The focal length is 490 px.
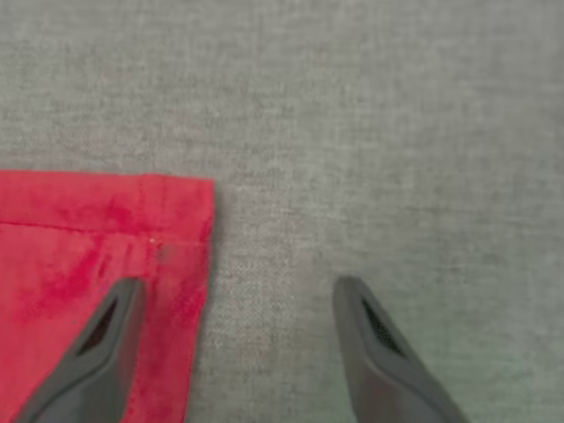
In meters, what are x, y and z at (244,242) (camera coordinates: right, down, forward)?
(-0.009, 0.008, 0.119)

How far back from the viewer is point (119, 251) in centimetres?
11.8

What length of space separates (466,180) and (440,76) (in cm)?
2.9

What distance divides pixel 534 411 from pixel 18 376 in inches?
4.68

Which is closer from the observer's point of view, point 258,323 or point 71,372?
point 71,372

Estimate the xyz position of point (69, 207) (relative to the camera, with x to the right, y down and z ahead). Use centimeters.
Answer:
(-5.5, -0.1, 12.3)

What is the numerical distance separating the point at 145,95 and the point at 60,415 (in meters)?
0.090

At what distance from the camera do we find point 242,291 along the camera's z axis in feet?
0.376

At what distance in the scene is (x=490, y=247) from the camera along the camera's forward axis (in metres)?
0.117

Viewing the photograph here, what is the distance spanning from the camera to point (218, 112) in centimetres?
13.1

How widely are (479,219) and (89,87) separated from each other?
0.107 meters

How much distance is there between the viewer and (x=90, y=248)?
0.119m

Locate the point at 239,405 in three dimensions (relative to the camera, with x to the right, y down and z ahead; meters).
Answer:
(-0.010, 0.044, 0.107)

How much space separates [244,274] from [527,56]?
91 mm

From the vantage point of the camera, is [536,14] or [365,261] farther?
[536,14]

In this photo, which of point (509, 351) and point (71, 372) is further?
point (509, 351)

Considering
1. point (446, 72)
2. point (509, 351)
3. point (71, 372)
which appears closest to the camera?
point (71, 372)

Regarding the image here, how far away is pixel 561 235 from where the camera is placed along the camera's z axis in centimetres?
11.8

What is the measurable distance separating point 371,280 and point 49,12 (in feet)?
0.399

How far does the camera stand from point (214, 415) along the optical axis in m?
0.106

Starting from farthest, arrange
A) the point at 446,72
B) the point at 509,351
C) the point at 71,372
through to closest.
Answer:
1. the point at 446,72
2. the point at 509,351
3. the point at 71,372

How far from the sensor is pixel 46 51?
0.140m

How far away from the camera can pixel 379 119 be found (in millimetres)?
129
